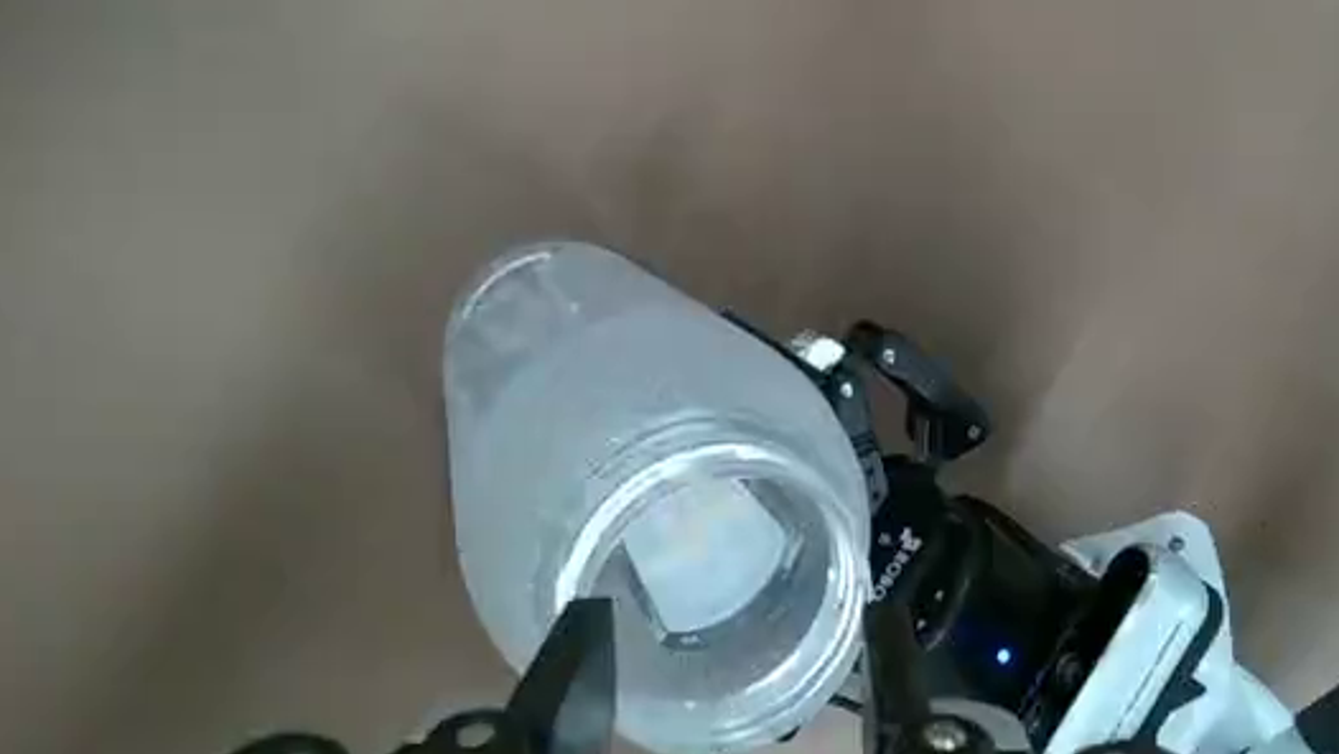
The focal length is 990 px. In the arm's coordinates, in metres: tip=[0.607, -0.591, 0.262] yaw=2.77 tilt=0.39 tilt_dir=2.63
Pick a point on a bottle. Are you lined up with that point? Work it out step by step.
Bottle: pixel (650, 462)
Going straight down, the gripper lands at: (667, 541)
Offset right in the image ~ -0.004 m
Offset up in the image ~ 0.020 m
Image right, in the arm's axes = (cos(yaw), sin(yaw)) = (cos(2.77), sin(2.77)) = (-0.932, 0.363)
Image up, in the arm's axes = (-sin(yaw), cos(yaw)) = (-0.363, -0.932)
Move = offset right * image right + offset up * image up = -0.004 * (-0.932, 0.363) + 0.020 * (-0.363, -0.932) = (-0.004, -0.020) m
Target = tip + move = (0.607, -0.591) + (-0.004, -0.020) = (0.603, -0.611) m
Distance to move = sqrt((-0.004)**2 + (-0.020)**2) = 0.02040 m
Lined up (within 0.02 m)? 0.02040 >= 0.02, so no
